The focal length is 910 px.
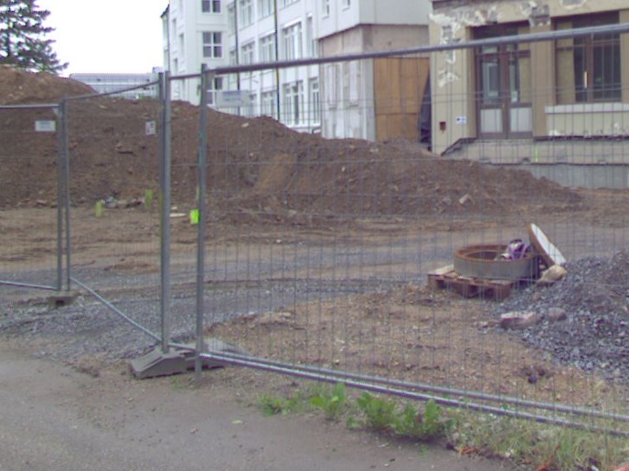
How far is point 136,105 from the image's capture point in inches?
957

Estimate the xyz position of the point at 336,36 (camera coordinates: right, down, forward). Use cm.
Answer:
(108, -931, 4326)

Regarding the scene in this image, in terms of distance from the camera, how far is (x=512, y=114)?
90.2 ft

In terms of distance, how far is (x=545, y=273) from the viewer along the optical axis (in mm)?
8245

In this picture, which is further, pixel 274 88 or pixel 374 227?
pixel 274 88

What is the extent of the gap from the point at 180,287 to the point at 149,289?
49 cm

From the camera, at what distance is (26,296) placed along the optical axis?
410 inches

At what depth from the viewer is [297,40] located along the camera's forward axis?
205 ft

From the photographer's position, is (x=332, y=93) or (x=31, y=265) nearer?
(x=31, y=265)

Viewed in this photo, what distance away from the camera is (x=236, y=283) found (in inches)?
401

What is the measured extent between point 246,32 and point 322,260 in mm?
65735

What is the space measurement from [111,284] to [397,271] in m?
3.31

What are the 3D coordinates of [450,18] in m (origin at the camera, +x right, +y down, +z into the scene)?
(4.33, -6.71, 28.37)

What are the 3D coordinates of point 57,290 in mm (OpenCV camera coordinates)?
(-2534, 509, 9438)

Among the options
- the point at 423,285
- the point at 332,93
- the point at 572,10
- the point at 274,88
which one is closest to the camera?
the point at 423,285

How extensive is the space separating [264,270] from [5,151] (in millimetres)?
12646

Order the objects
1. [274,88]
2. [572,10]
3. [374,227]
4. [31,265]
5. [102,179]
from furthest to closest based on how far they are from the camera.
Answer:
[274,88], [572,10], [102,179], [374,227], [31,265]

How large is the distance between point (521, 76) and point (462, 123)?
17.3 feet

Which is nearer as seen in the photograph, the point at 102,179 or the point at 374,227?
the point at 374,227

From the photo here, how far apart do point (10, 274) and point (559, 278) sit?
7543mm

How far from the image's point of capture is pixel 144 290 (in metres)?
10.6

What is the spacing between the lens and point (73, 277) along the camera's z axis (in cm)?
1157

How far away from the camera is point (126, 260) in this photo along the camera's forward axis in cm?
1282
